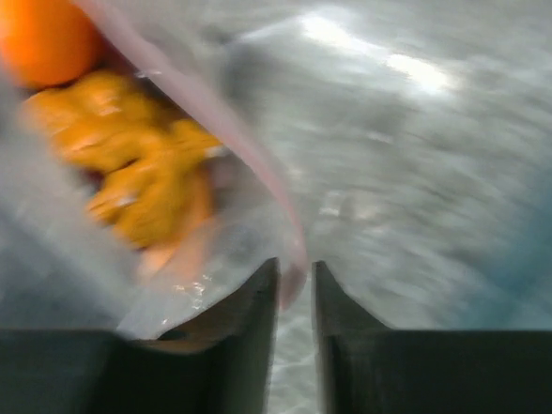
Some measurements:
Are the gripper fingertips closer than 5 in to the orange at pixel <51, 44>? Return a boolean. false
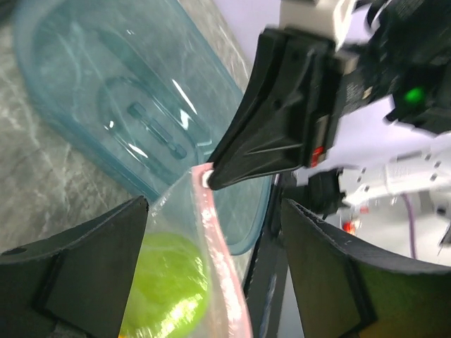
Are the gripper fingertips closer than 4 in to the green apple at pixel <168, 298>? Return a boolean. true
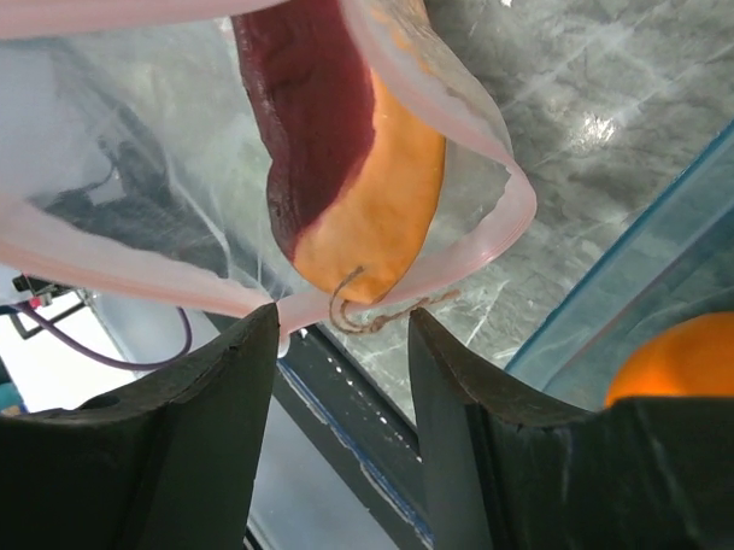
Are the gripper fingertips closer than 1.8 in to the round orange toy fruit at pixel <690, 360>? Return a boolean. false
